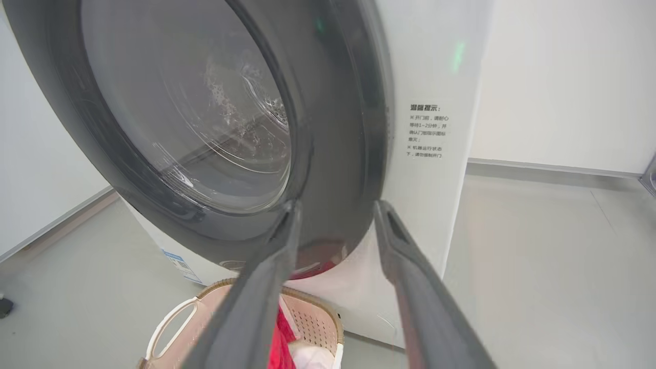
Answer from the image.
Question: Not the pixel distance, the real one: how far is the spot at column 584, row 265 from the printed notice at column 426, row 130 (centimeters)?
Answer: Around 62.1 cm.

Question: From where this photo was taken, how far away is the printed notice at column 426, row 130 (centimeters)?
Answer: That's 19.7 cm.

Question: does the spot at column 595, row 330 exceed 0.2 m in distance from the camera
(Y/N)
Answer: Y

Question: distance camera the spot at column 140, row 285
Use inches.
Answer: Close to 26.7 in.

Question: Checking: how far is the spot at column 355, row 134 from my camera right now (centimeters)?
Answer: 18.4 cm or so.

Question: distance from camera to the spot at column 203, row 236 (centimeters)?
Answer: Somewhere near 38.0 cm.

